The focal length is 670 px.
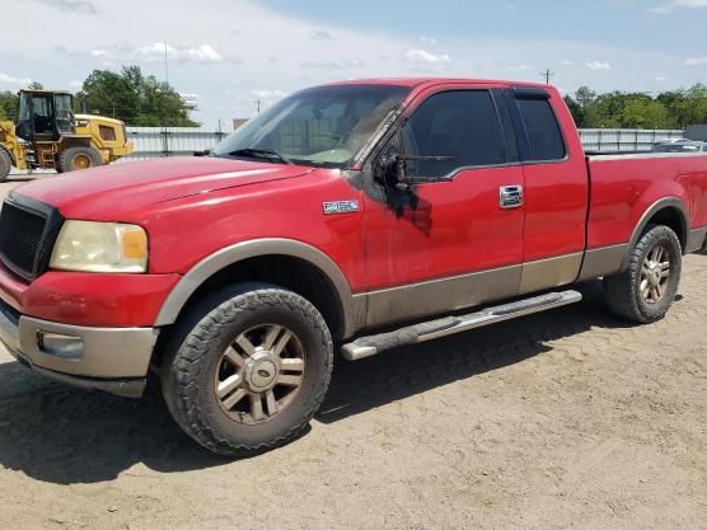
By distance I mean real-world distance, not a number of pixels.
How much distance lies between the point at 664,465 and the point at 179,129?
2851cm

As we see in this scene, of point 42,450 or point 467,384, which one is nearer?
point 42,450

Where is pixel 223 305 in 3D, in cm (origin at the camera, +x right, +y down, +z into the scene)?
(-64, 20, 328)

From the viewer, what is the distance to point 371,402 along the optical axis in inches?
167

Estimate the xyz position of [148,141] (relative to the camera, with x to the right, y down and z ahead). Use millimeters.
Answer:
(-8829, -5312, 28896)

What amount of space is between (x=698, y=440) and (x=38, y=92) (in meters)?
19.2

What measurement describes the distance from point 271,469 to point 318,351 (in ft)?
2.12

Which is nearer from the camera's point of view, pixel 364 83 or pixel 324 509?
pixel 324 509

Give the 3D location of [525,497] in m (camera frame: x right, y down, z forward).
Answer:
(0.81, 1.09, 3.12)

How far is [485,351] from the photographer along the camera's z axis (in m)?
5.15

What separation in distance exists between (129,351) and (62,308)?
356 mm

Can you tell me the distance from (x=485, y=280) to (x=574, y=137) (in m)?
1.44

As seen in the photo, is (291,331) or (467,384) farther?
(467,384)

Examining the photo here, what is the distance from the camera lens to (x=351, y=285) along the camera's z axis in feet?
12.3

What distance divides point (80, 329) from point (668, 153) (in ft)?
16.5

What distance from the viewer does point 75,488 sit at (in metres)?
3.22

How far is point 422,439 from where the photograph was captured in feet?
12.2

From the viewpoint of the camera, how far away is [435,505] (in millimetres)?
3066

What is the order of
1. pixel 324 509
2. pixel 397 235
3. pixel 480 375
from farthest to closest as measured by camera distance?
pixel 480 375, pixel 397 235, pixel 324 509

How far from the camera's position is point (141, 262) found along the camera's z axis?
10.2 ft

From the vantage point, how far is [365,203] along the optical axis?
3724mm

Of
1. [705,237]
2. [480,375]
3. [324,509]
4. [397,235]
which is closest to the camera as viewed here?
[324,509]

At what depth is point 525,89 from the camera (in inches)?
190
